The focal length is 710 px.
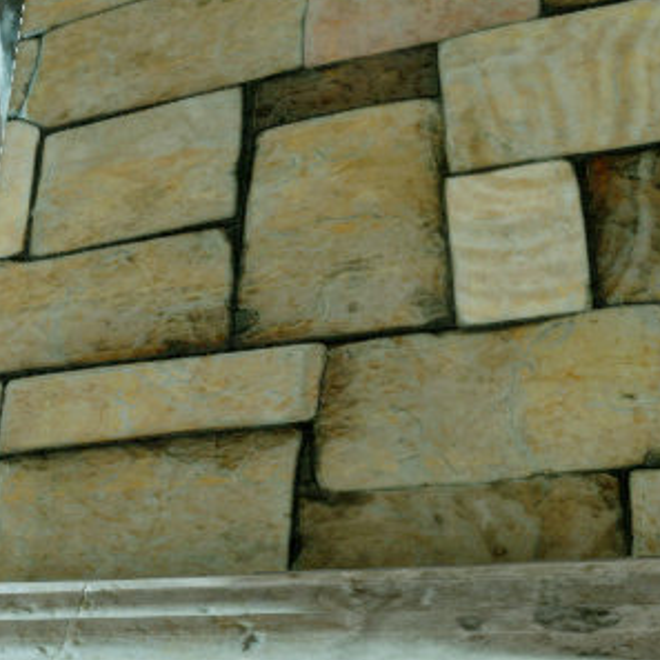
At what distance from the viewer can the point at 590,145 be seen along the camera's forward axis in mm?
1492

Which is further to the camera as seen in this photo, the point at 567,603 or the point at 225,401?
the point at 225,401

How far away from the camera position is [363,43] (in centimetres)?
173

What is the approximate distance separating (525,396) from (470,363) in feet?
0.41

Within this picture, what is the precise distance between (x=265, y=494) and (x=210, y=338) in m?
0.37

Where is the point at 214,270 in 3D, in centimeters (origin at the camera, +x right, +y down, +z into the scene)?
(-26, -12, 163)

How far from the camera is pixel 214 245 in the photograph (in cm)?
165

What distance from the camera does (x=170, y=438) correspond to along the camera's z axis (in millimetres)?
1519

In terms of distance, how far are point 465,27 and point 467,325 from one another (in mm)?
684

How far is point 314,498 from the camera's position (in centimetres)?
139

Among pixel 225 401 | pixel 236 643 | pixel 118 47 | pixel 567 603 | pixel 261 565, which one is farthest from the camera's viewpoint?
pixel 118 47

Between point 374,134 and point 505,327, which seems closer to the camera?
point 505,327

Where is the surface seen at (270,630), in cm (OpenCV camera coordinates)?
(-10, 51, 115)

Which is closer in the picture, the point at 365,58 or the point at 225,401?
the point at 225,401

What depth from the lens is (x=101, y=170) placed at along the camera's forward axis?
5.96ft

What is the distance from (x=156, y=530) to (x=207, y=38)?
47.2 inches

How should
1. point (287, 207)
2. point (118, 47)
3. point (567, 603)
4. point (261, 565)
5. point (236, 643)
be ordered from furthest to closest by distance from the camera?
point (118, 47) > point (287, 207) > point (261, 565) > point (236, 643) > point (567, 603)

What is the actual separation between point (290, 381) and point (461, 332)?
36 cm

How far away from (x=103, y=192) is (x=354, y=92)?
0.65 meters

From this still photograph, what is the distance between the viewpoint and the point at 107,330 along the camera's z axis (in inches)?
65.2

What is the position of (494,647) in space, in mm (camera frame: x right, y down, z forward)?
(251, 489, 1036)

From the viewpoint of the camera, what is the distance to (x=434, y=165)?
157 cm

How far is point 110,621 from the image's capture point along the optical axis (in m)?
1.23
